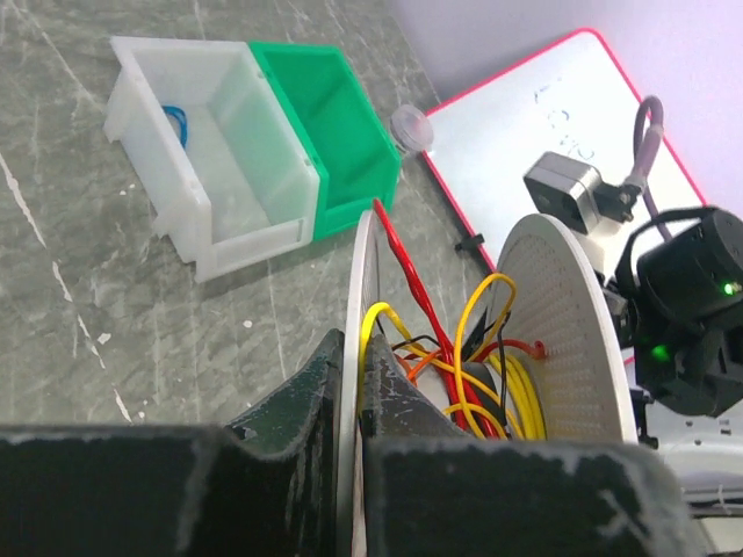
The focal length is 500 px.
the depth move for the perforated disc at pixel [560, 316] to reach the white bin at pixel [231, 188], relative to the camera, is farther
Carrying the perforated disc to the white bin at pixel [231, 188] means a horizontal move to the left in the frame.
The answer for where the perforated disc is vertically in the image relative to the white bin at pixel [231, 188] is down.
